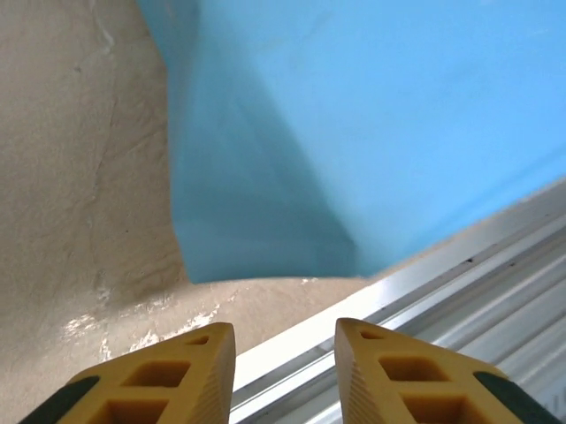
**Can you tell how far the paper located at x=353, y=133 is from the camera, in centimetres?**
Approximately 6.3 cm

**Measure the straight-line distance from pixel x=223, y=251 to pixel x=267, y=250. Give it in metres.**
Approximately 0.011 m

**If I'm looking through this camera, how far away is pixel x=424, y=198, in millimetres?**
Approximately 72 mm

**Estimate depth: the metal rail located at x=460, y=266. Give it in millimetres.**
Approximately 202 mm

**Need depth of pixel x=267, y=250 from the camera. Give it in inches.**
Approximately 3.1 in

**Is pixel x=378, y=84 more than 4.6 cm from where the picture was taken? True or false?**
True

